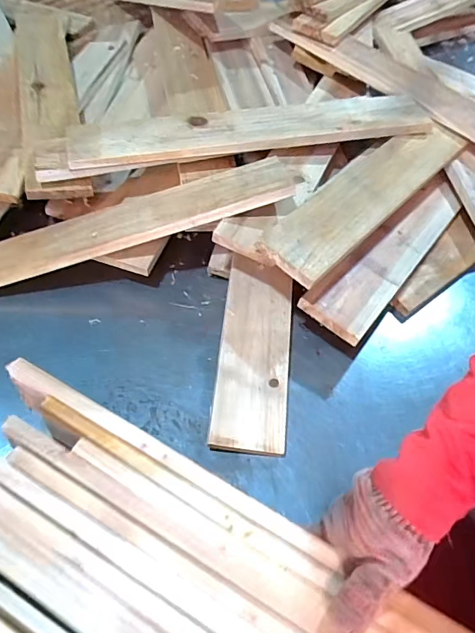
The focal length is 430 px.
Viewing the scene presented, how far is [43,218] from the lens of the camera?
611 mm

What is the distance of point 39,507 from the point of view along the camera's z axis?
347 millimetres

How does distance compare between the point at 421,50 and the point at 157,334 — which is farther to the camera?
the point at 421,50

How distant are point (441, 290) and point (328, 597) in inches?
15.84

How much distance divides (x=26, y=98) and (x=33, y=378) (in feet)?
1.55

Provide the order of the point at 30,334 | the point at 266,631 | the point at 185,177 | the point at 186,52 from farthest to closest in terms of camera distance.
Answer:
1. the point at 186,52
2. the point at 185,177
3. the point at 30,334
4. the point at 266,631

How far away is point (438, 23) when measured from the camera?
3.002ft

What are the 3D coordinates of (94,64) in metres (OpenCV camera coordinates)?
(-0.257, -0.453, 0.781)

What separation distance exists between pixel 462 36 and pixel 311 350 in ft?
2.90

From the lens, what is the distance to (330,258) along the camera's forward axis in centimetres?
46.5

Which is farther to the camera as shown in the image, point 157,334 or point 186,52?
point 186,52

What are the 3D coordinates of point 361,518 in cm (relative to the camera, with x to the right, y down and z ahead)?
(9.5, 15.5, 33.2)

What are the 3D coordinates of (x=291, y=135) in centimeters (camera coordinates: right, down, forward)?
(7.1, -23.9, 57.3)

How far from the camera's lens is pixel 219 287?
573mm

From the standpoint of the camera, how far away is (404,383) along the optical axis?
507 mm

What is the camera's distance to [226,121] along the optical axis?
0.59 m

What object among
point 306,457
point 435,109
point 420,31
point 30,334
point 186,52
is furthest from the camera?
point 420,31

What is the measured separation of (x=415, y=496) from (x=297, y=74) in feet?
2.35

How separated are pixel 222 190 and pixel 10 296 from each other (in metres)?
0.30

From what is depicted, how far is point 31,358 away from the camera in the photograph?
1.651 ft

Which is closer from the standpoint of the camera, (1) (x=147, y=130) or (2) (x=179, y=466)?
(2) (x=179, y=466)

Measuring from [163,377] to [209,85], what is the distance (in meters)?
0.49

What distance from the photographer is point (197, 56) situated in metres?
0.74
